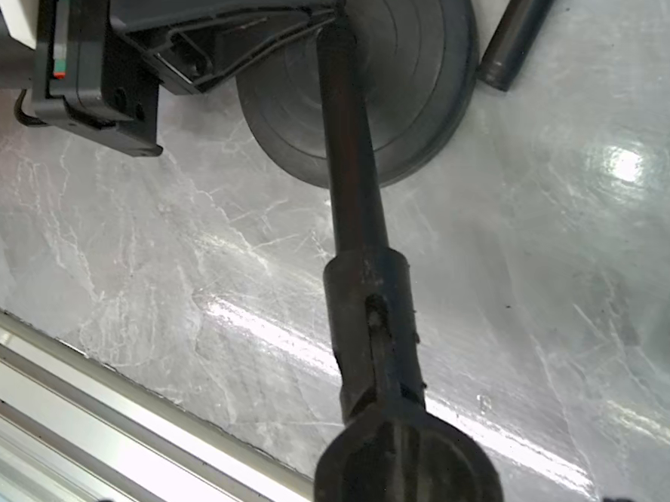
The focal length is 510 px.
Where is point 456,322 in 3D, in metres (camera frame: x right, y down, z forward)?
(0.055, 0.029, 0.224)

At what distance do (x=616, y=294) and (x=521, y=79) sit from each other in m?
0.092

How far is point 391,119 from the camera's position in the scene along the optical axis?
0.691ft

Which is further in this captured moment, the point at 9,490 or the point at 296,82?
the point at 9,490

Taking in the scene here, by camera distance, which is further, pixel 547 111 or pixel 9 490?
pixel 9 490

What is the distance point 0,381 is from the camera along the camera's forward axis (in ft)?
1.041

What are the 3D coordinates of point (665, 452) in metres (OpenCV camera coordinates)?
(0.133, 0.075, 0.197)

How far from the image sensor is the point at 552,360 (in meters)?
0.210

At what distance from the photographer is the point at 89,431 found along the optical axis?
296mm

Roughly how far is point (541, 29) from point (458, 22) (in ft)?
0.122

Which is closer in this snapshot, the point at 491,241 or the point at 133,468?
the point at 491,241

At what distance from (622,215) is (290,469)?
0.188 meters

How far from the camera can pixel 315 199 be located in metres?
0.244

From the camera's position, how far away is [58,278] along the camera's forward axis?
29.8 cm

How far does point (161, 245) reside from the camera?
27.4 centimetres

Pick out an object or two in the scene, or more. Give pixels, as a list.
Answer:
- leaning pole (354, 149)

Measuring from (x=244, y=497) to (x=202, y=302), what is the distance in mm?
94

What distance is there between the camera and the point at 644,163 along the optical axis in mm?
196
